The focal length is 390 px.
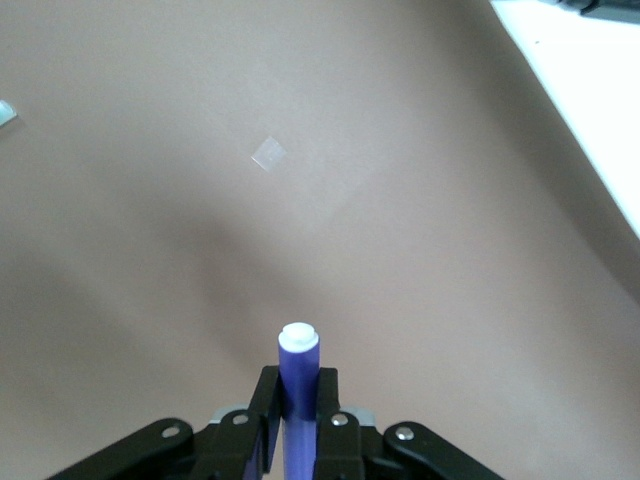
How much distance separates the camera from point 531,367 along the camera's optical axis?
49.3 centimetres

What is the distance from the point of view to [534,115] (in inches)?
16.80

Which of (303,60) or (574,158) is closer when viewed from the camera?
(303,60)

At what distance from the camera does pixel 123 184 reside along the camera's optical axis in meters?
0.388

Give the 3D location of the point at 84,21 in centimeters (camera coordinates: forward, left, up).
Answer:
(35.5, 22.0, 20.6)

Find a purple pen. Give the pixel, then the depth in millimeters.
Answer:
[299, 375], 142 millimeters

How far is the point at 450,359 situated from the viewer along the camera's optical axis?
47.6cm

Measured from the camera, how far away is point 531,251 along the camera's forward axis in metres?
0.460

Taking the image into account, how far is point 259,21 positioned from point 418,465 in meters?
0.397

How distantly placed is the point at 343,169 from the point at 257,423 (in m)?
0.327

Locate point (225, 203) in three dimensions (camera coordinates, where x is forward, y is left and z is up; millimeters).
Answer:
(404, 102, 43)

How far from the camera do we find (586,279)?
1.564ft

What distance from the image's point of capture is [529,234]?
17.90 inches

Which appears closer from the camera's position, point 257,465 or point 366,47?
point 257,465

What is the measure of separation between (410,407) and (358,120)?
1.149 ft

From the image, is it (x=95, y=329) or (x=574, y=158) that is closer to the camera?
(x=95, y=329)

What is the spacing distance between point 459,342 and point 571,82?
0.321m

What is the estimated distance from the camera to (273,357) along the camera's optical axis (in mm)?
446
